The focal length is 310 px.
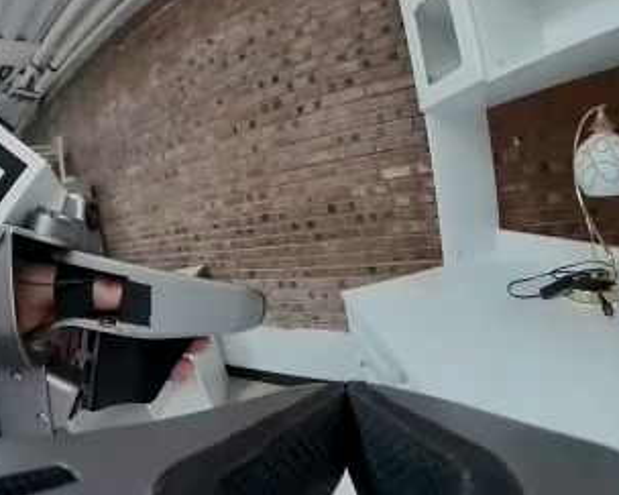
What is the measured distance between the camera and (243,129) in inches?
60.14

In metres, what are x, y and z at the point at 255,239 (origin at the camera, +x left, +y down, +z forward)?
(0.291, -0.042, 1.651)

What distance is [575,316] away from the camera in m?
0.475

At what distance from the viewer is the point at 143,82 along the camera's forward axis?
1863 millimetres

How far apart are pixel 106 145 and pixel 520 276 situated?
283.2 cm

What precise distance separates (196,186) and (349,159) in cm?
97.8

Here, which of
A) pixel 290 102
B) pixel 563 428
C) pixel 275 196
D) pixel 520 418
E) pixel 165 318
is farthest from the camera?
pixel 275 196

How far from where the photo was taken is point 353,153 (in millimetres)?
1279

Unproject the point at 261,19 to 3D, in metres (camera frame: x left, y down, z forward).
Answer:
(0.269, -1.149, 1.338)

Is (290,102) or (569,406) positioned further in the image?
(290,102)

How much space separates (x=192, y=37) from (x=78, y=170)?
6.145ft

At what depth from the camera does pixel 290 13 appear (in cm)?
125.8

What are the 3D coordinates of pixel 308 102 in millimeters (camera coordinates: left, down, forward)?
(14, -659, 1320)

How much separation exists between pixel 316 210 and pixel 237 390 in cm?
119.7

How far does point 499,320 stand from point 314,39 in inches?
53.11

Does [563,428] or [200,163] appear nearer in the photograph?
[563,428]

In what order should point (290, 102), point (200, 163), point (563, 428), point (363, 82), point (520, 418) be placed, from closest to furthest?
point (563, 428)
point (520, 418)
point (363, 82)
point (290, 102)
point (200, 163)

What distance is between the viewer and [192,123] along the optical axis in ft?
5.574

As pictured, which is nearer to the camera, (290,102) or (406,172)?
(406,172)

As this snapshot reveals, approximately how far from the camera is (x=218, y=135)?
1.617 metres

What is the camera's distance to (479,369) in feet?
1.415

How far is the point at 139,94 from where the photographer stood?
75.08 inches

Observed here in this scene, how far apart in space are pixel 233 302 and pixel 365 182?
1204 mm
